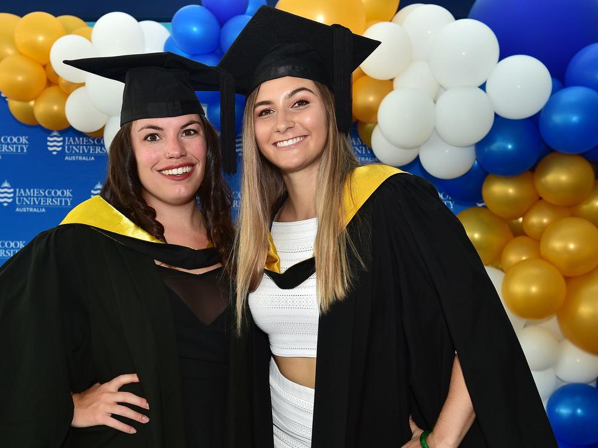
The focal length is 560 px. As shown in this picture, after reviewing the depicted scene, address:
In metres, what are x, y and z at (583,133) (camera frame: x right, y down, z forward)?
(1.45, -0.46, 2.98)

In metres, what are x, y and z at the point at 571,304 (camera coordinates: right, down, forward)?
(1.49, 0.44, 3.19)

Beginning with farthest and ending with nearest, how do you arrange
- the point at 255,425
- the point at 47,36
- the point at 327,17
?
the point at 47,36, the point at 327,17, the point at 255,425

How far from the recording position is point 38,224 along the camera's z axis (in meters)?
4.13

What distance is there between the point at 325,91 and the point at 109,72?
35.7 inches

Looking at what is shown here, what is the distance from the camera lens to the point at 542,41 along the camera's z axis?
3.25 metres

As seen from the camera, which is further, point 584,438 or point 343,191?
point 584,438

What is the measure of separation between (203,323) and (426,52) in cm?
224

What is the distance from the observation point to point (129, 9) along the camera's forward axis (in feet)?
15.0

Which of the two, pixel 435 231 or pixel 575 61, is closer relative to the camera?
pixel 435 231

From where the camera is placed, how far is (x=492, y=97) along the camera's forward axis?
10.3 ft

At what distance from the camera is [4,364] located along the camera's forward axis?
70.7 inches

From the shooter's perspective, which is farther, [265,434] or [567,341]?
[567,341]

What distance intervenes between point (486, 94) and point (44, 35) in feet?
9.15

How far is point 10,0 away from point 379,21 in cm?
315

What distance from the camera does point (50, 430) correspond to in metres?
1.81

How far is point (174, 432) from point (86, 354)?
0.42 metres

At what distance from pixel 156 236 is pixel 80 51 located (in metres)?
2.02

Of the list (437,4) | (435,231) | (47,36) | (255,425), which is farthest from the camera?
(437,4)

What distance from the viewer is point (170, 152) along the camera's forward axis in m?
2.08

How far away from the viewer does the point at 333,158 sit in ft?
6.44

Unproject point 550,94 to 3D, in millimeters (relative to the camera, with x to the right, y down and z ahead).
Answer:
(1373, -710, 3183)

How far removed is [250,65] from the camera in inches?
82.3
